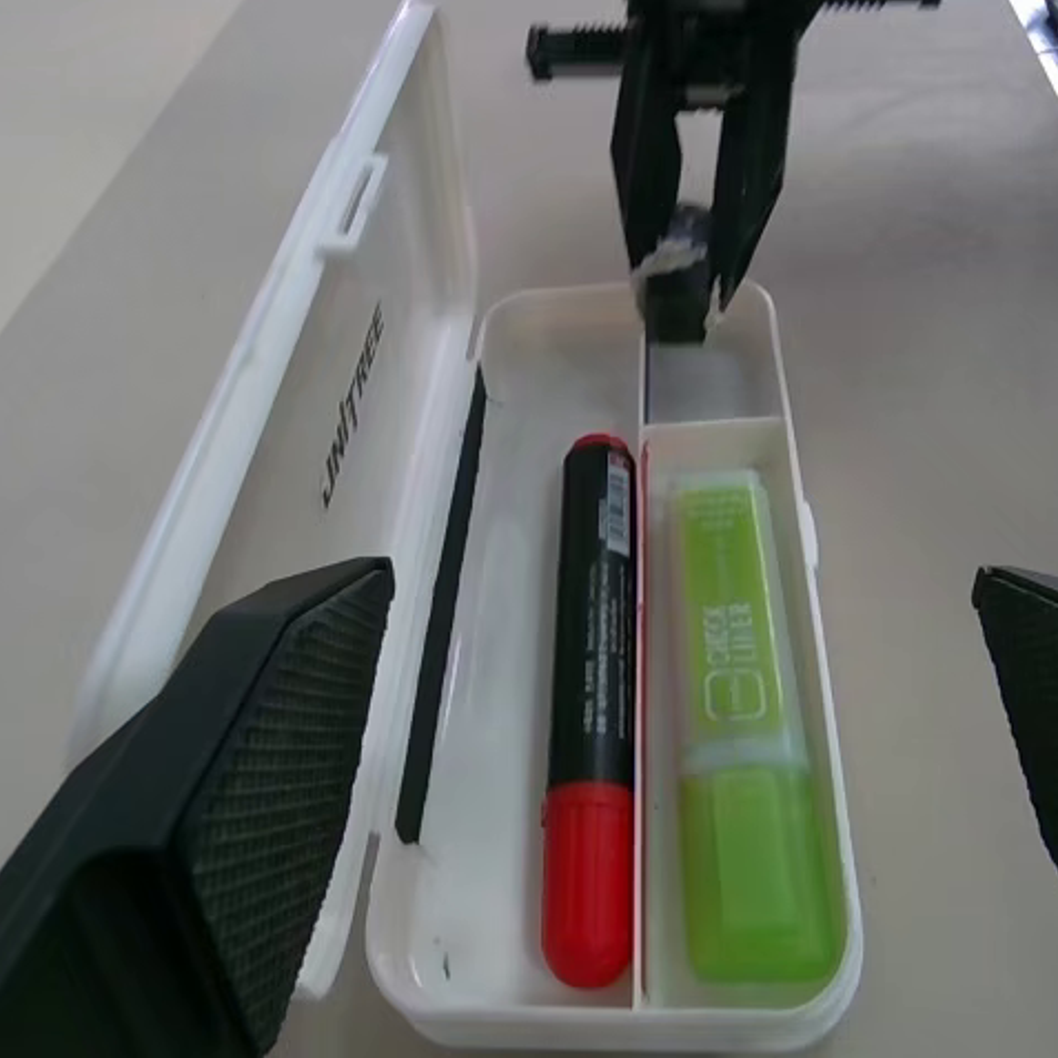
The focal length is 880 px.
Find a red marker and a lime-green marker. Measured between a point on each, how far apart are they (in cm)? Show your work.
Red marker: pixel (586, 937), depth ≈ 15.3 cm
Lime-green marker: pixel (753, 870), depth ≈ 15.4 cm
Offset across the image ≈ 3.1 cm
Depth offset = 15.4 − 15.3 = 0.1 cm
Straight-line distance = √(offset across the image² + depth offset²) = √(3.1² + 0.1²) = 3.1 cm
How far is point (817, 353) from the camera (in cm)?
25.6
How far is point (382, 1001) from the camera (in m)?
0.161
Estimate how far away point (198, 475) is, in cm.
10.0
